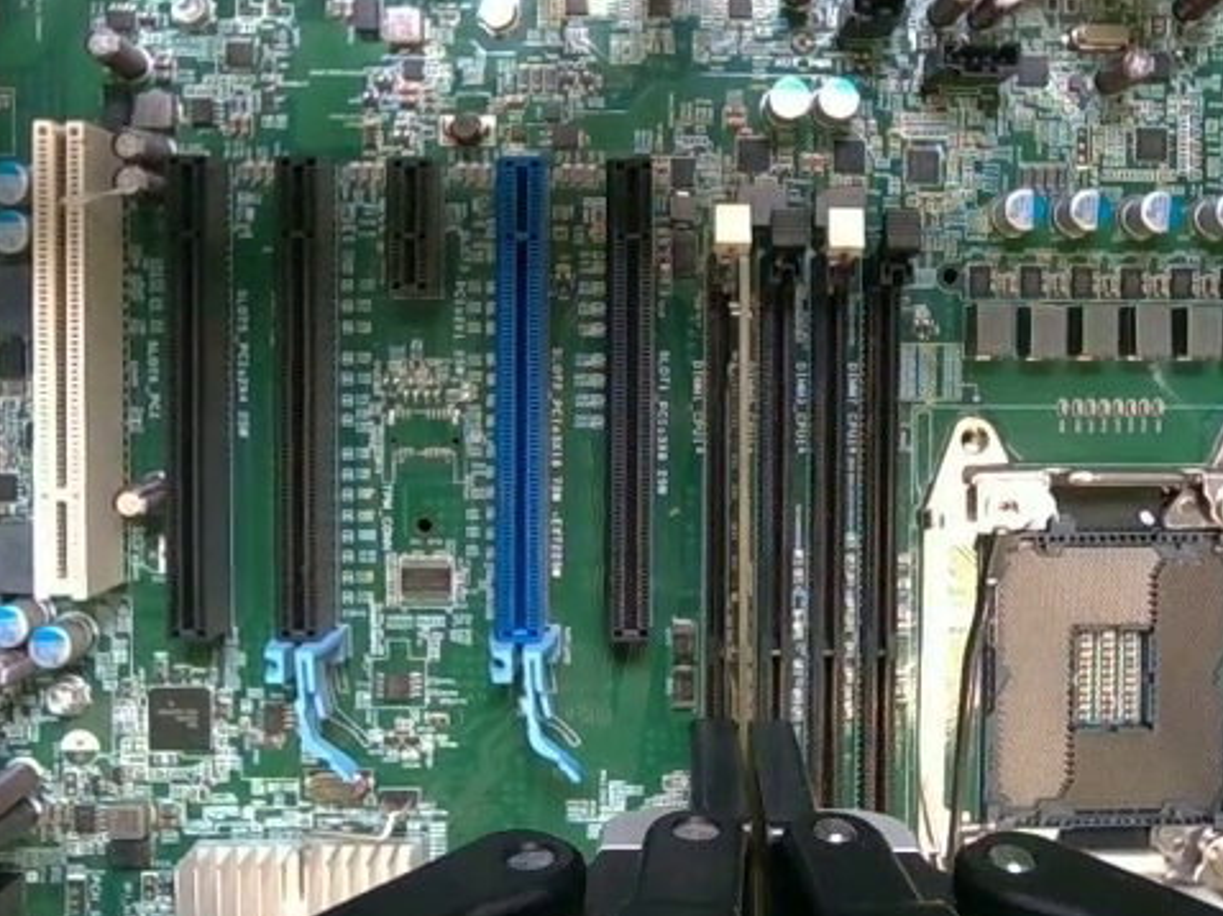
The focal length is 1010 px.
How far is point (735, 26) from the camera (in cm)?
19.7
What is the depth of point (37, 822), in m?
0.193
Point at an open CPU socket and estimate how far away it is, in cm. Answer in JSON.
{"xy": [1121, 679], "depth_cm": 20.0}
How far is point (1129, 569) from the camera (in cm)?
19.9
